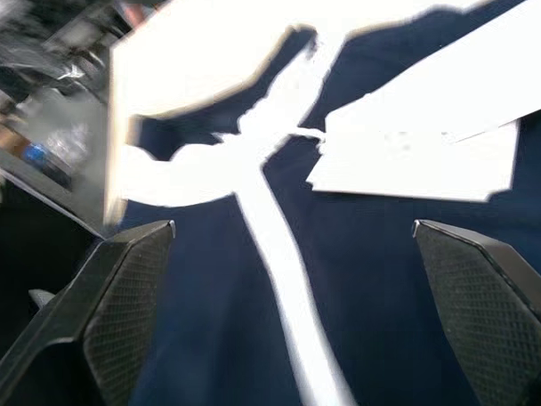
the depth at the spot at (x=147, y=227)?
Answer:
Estimated at 9.3 cm.
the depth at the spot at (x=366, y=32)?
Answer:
Estimated at 21.9 cm.
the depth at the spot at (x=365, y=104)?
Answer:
Estimated at 18.3 cm.
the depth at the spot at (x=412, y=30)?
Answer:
Estimated at 19.8 cm.
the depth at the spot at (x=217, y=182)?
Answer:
Estimated at 20.9 cm.
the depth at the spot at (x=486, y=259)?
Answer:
Estimated at 7.0 cm.
